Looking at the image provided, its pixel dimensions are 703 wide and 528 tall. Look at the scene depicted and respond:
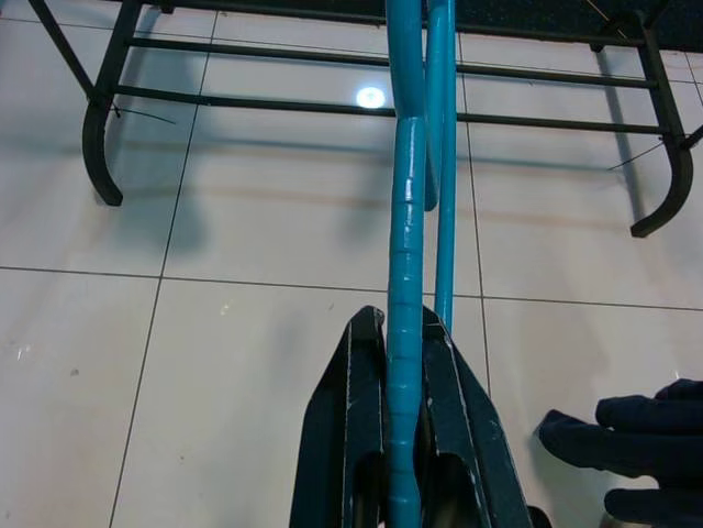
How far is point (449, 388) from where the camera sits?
74 millimetres

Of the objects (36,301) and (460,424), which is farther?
(36,301)

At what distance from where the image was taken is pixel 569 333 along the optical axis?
0.79 meters

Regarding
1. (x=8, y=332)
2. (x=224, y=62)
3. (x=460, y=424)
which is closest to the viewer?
(x=460, y=424)

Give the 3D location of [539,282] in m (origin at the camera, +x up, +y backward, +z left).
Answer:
(-0.038, -0.824, -0.341)

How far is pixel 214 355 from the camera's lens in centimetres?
72.3

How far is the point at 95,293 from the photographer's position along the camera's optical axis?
2.440 ft

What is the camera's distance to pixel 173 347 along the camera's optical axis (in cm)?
72.3

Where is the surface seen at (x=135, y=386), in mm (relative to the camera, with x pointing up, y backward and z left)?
(-197, -696, 349)

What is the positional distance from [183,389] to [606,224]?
841 mm

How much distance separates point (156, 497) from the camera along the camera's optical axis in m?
0.64

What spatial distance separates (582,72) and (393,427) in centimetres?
118.7

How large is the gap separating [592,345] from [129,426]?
78.5 centimetres

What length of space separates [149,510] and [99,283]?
1.214 feet

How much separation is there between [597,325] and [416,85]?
2.811 feet

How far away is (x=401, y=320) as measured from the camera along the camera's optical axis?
2.95 inches

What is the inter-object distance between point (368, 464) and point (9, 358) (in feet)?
2.78

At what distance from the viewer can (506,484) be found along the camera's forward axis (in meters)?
0.06

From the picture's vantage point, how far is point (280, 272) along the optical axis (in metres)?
0.79

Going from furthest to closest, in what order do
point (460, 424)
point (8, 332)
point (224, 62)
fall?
1. point (224, 62)
2. point (8, 332)
3. point (460, 424)

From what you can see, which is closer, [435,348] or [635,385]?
[435,348]

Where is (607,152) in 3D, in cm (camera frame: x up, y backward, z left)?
(23.5, -94.9, -54.0)
